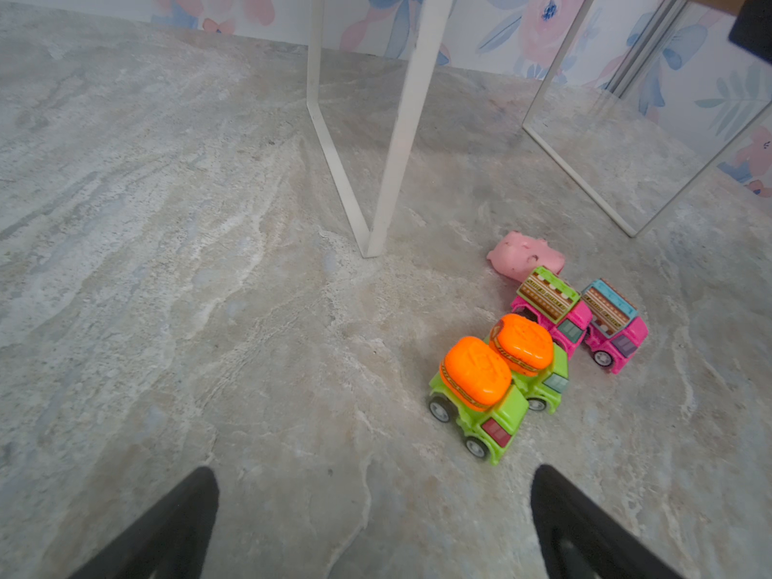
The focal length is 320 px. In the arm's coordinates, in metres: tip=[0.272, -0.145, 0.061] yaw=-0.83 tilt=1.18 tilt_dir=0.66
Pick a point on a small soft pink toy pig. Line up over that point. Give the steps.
Small soft pink toy pig: pixel (522, 252)
Going straight down, the gripper lands at: (346, 516)
Offset right in the image ≈ 0.112 m
Offset up in the image ≈ 0.145 m
Image right, in the arm's axes = (cos(yaw), sin(yaw)) = (cos(-0.83), sin(-0.83)) = (0.675, -0.738)
Image up, in the arm's axes = (-sin(yaw), cos(yaw)) = (0.738, 0.675)
Move = offset right · image right + offset up · image up = 0.112 · (0.675, -0.738) + 0.145 · (0.738, 0.675) = (0.183, 0.015) m
Target = tip + move = (0.272, -0.145) + (0.183, 0.015) = (0.455, -0.130) m
Length of the move = √(0.183² + 0.015²) = 0.184 m
Already lined up (within 0.02 m)? 0.184 ≥ 0.02, so no
